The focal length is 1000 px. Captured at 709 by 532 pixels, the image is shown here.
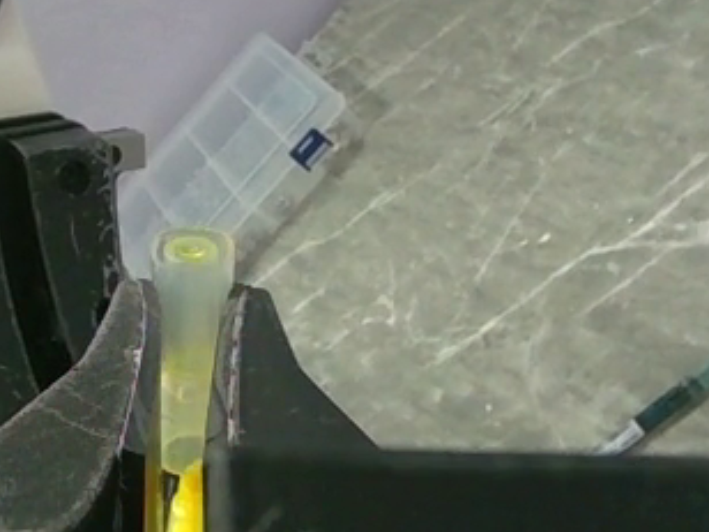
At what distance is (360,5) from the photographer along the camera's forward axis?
30.95 inches

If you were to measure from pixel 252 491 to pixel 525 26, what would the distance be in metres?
0.666

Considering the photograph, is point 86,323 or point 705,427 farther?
point 705,427

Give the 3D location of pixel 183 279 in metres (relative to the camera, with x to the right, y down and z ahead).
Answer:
(-0.024, 0.002, 0.136)

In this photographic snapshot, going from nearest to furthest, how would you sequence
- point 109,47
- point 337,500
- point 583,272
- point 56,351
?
point 337,500 < point 56,351 < point 583,272 < point 109,47

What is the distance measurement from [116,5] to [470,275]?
0.342 m

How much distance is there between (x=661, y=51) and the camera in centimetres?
59.5

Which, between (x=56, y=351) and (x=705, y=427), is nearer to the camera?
(x=56, y=351)

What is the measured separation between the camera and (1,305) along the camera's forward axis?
20.6cm

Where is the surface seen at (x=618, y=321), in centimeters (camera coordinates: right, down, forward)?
(13.3, 2.7, 53.2)

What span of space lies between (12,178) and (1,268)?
2.2cm

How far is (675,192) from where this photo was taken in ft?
1.793

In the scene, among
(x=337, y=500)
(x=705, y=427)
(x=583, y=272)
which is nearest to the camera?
(x=337, y=500)

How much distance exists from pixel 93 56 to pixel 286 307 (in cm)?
24.6

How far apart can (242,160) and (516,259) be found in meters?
0.228

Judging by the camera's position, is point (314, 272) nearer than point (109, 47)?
Yes

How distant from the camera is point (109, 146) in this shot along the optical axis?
0.224 m

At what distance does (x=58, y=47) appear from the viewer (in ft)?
2.350

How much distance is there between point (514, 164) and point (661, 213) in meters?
0.104

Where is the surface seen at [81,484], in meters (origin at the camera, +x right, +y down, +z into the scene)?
(-0.021, 0.016, 0.075)

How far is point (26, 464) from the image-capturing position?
0.081 metres

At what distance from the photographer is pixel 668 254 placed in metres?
0.533

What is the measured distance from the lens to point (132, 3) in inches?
28.82
